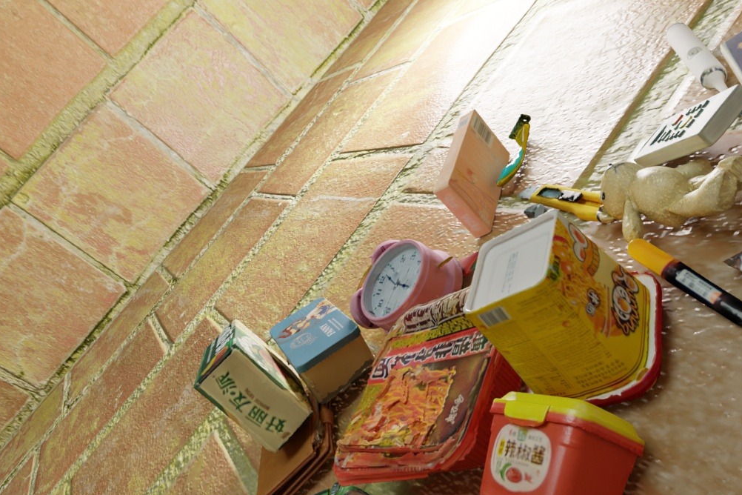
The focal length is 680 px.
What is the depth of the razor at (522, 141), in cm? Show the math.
Edges: (523, 114), (505, 185)
True size parallel to the image plane ≈ 9.3 cm
Size in pixels = √((523 - 505)² + (185 - 114)²) = 73 px
Depth = focal length × true size / size in pixels = 680 × 9.3 / 73 = 86.6 cm
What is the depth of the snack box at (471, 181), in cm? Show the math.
Edges: (472, 110), (480, 237)
True size parallel to the image plane ≈ 15.7 cm
Size in pixels = √((480 - 472)² + (237 - 110)²) = 127 px
Depth = focal length × true size / size in pixels = 680 × 15.7 / 127 = 84.1 cm
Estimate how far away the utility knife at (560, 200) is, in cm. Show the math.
Edges: (518, 195), (601, 207)
True size parallel to the image plane ≈ 8.8 cm
Size in pixels = √((601 - 518)² + (207 - 195)²) = 84 px
Depth = focal length × true size / size in pixels = 680 × 8.8 / 84 = 71.2 cm
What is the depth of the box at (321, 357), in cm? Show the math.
Edges: (297, 311), (351, 383)
True size parallel to the image plane ≈ 10.9 cm
Size in pixels = √((351 - 297)² + (383 - 311)²) = 90 px
Depth = focal length × true size / size in pixels = 680 × 10.9 / 90 = 82.4 cm
